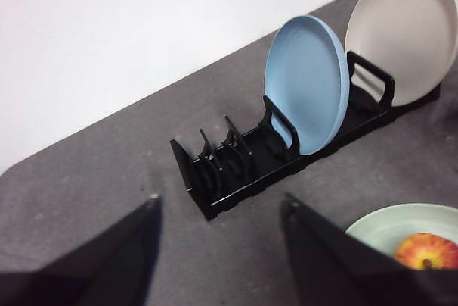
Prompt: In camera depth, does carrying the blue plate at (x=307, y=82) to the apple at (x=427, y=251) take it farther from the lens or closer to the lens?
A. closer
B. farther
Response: A. closer

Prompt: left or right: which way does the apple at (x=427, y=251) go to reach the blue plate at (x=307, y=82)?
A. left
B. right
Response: A. left

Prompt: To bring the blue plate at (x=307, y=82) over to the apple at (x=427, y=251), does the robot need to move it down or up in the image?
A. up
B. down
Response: B. down

